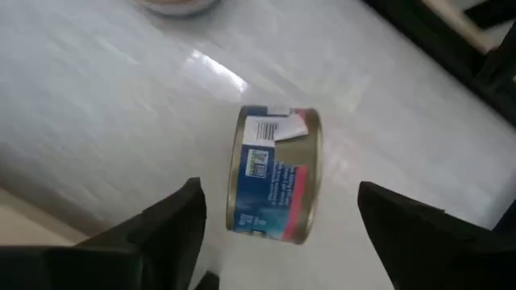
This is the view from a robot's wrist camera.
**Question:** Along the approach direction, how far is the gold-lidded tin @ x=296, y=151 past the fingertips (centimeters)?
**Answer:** 1.1 cm

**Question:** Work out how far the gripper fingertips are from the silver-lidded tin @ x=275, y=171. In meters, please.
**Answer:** 0.010 m

